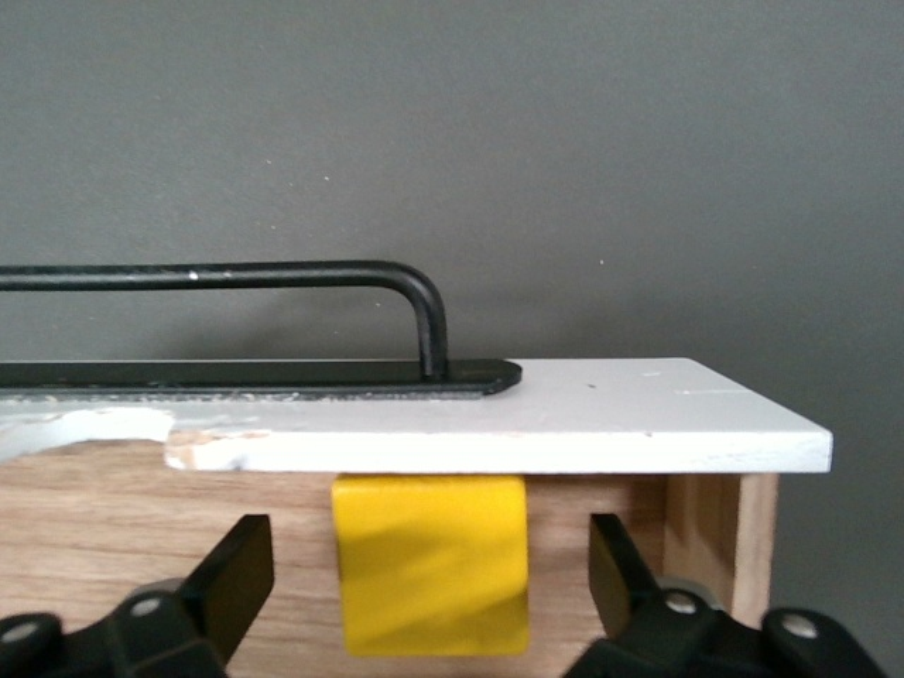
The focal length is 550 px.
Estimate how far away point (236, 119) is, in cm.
28.2
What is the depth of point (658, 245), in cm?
28.8
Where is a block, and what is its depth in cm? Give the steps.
Position in the image: (431, 544)
Edges: (340, 566), (528, 564)
Apparent size = √((528 - 340)² + (566 - 564)²) = 188 px
Actual size ≈ 4.8 cm
Distance from the camera = focal length · actual size / apparent size = 550 · 4.8 / 188 = 14.0 cm
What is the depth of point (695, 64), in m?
0.27
